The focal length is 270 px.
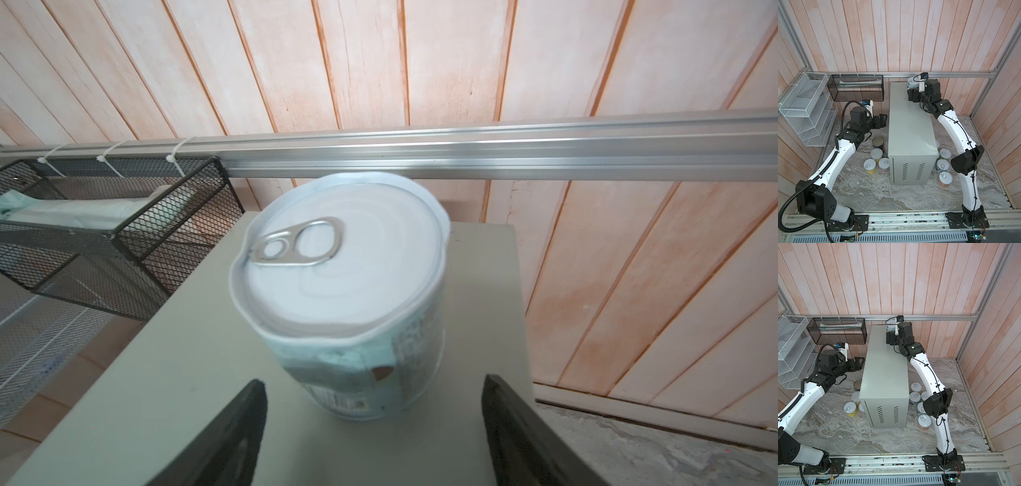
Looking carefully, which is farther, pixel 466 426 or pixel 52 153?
pixel 52 153

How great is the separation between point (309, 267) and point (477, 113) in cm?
20.7

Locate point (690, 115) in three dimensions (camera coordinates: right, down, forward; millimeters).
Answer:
(206, -74, 174)

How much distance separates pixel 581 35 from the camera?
0.18m

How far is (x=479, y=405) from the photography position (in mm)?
107

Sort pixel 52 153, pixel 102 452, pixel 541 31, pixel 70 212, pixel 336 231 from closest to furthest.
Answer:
pixel 336 231 → pixel 102 452 → pixel 541 31 → pixel 70 212 → pixel 52 153

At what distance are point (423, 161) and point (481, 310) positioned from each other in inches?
4.86

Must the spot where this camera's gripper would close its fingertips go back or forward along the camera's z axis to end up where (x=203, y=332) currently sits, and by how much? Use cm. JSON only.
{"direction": "forward", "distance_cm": 5.9}

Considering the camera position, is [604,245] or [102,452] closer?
[102,452]

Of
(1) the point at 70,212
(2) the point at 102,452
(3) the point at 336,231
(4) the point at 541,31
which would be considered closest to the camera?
(3) the point at 336,231

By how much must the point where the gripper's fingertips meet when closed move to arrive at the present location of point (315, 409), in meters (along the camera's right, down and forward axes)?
(-0.023, 0.018, 0.022)

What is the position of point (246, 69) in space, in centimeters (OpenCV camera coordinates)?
(-11.7, -15.1, 25.8)

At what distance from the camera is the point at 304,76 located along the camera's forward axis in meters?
0.25

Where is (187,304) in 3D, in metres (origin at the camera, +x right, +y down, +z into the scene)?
(-0.114, 0.039, 0.171)

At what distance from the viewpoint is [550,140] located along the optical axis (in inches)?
7.24

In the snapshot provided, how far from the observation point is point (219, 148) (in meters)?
0.27

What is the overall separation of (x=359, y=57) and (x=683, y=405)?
0.59m

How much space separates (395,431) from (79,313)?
0.66 m

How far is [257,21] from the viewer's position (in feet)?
0.76

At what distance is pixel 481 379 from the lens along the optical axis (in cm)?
11.3

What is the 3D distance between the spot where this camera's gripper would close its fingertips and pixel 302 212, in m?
0.07

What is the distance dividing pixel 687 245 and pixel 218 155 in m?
0.45

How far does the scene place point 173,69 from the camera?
27.8cm

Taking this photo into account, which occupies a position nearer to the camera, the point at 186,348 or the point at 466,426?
the point at 466,426

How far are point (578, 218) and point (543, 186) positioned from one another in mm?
49

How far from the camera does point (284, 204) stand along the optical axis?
0.12 metres

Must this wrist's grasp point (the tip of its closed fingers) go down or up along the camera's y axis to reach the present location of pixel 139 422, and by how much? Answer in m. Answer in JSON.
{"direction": "down", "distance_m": 0.029}
